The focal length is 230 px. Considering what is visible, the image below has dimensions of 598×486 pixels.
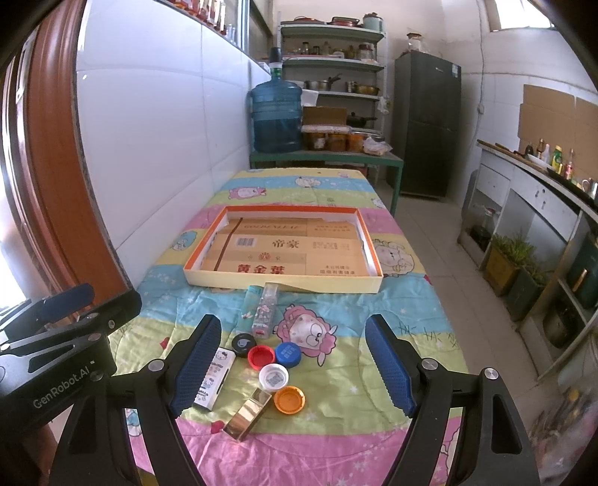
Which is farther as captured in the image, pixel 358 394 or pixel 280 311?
pixel 280 311

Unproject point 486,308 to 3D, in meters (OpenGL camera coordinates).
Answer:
(1.023, -0.279, -0.892)

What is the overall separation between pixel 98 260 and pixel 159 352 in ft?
0.557

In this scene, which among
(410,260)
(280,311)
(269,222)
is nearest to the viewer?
(280,311)

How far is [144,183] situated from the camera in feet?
1.159

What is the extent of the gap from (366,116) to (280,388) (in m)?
2.520

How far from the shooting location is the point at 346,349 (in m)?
0.255

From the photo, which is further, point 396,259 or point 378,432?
point 396,259

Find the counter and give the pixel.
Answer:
[418,355]

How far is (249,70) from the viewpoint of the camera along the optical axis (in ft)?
2.946

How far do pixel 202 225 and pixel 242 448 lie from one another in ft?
1.491

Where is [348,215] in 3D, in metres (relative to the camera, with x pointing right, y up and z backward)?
(0.119, 0.090, -0.495)

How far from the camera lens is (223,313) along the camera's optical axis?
302mm

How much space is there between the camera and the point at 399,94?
1601mm

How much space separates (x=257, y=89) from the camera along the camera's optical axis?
0.924 metres

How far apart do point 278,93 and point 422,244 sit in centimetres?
126.8

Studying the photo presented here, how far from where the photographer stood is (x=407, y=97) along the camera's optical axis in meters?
1.494

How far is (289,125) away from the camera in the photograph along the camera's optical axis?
106.0 cm
